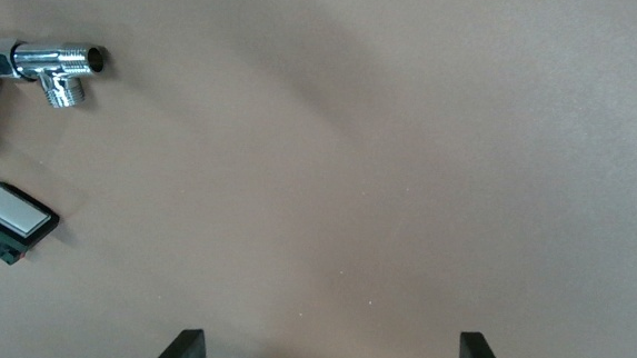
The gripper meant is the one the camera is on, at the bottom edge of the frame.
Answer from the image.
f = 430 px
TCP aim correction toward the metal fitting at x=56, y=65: 0.168 meters left / 0.129 meters up
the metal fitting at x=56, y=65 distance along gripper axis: 0.098 meters
